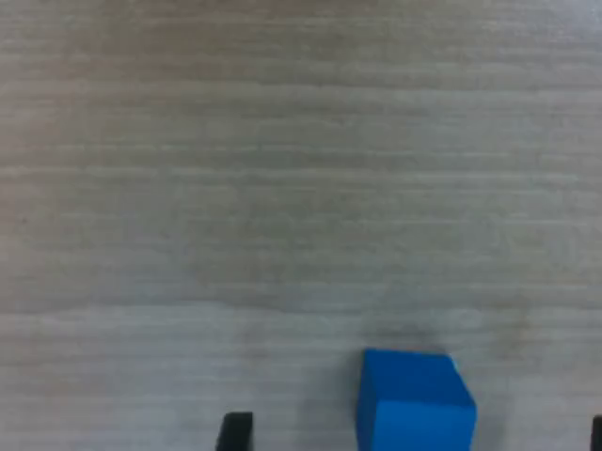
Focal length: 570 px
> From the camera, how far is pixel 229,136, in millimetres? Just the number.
147
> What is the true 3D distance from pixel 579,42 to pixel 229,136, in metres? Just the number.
0.090
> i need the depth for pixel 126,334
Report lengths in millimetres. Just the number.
164
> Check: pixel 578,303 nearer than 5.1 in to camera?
No.
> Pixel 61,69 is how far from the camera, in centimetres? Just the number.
14.2
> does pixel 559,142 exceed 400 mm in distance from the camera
No.
